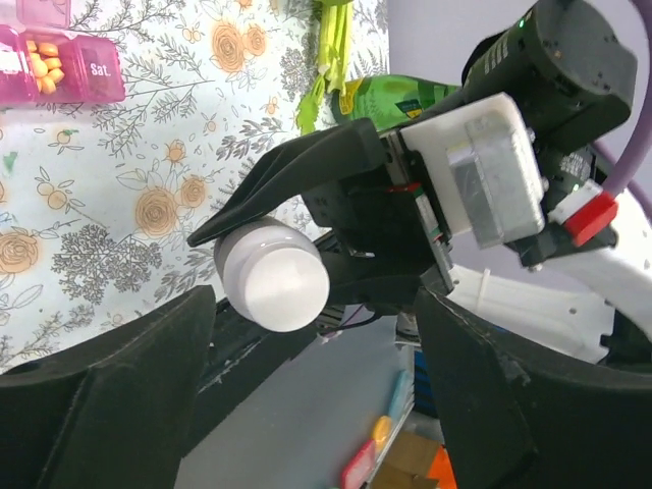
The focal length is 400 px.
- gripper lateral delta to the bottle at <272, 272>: 1.8 cm left
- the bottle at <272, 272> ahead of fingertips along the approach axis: 2.0 cm
